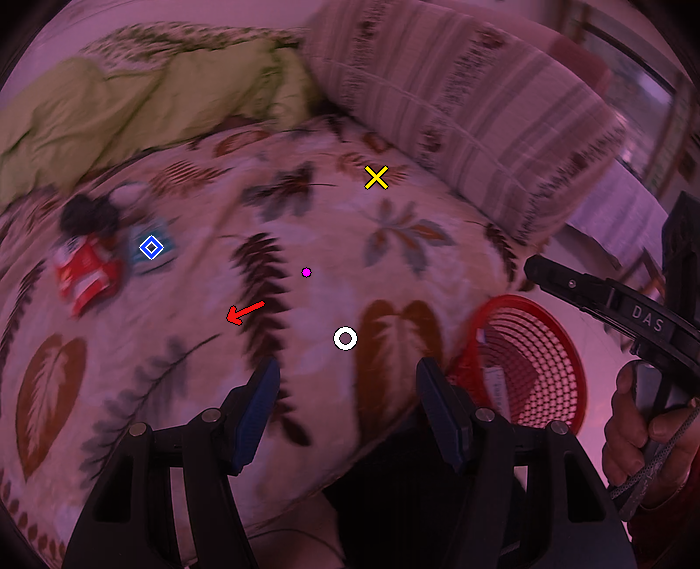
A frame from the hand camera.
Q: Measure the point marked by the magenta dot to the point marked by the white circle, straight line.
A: Around 8.4cm
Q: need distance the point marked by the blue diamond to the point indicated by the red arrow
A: Around 13.8cm
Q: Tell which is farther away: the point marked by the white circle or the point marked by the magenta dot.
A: The point marked by the magenta dot
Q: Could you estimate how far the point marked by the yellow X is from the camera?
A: Around 46.0cm
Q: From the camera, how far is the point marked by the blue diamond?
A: Around 24.0cm
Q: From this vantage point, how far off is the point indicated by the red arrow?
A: Around 22.3cm
